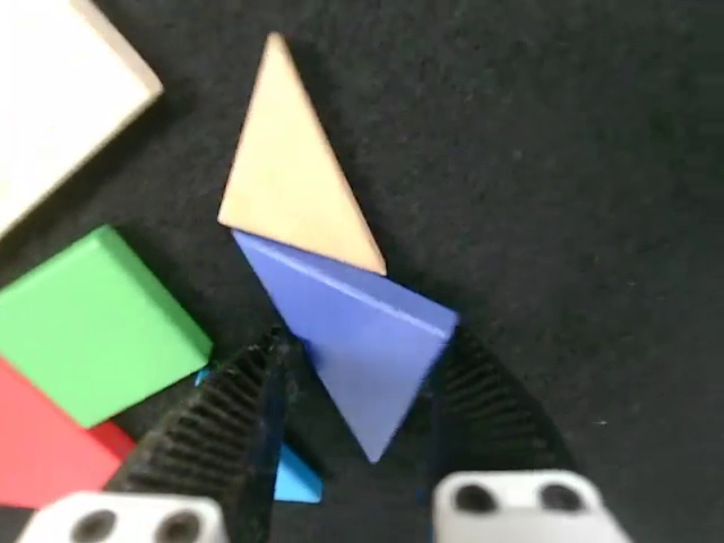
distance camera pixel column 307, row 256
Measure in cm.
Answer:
10.9 centimeters
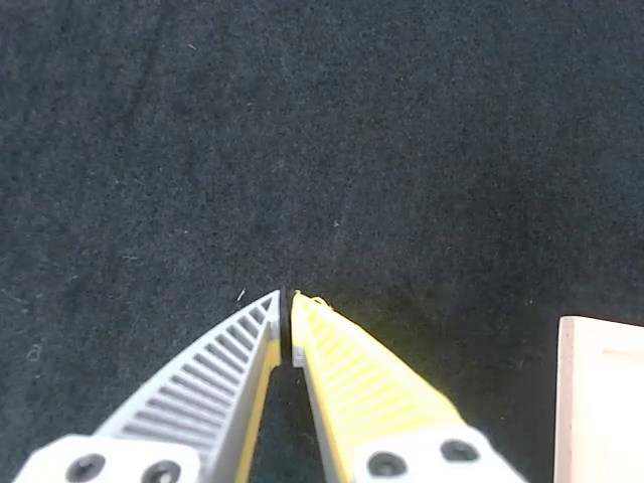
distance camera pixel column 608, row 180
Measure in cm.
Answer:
18.3 centimeters
